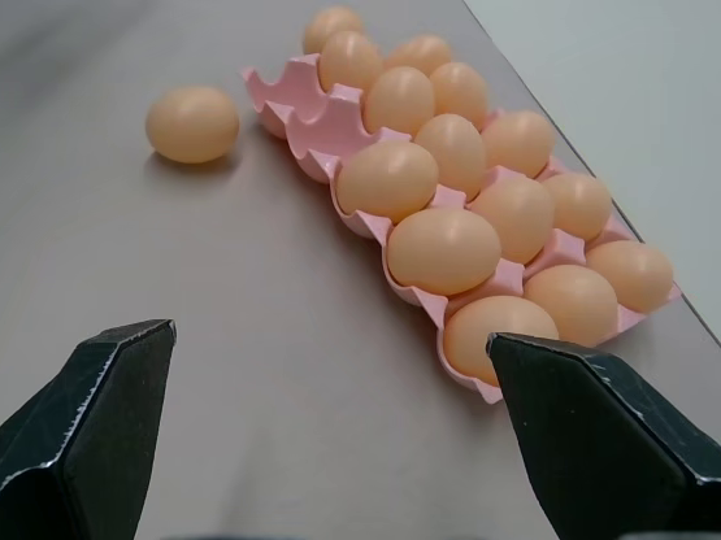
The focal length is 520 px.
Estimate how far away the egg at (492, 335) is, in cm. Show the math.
Real size ~ 4.4 cm
Edges: (453, 367), (533, 303)
Size in the image = sqrt((533 - 453)**2 + (367 - 303)**2) = 102 px
Distance from the camera = focal length * real size / size in the image = 520 * 4.4 / 102 = 22.4 cm
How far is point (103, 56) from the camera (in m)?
0.332
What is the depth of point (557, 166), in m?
0.303
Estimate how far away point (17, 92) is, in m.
0.297
